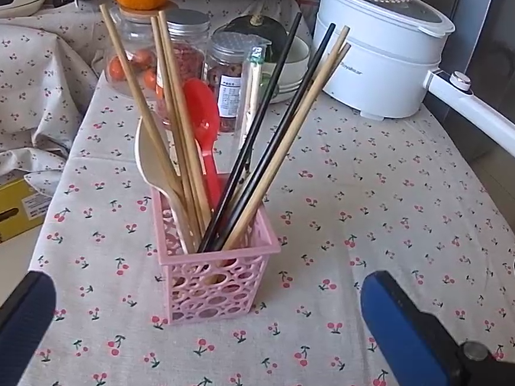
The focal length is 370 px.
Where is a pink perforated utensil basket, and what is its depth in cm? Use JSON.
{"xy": [211, 285], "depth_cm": 24.4}
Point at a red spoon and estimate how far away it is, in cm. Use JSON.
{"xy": [200, 103], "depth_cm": 24.5}
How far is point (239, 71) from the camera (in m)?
0.42
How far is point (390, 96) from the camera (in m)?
0.50
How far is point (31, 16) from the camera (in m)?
0.51
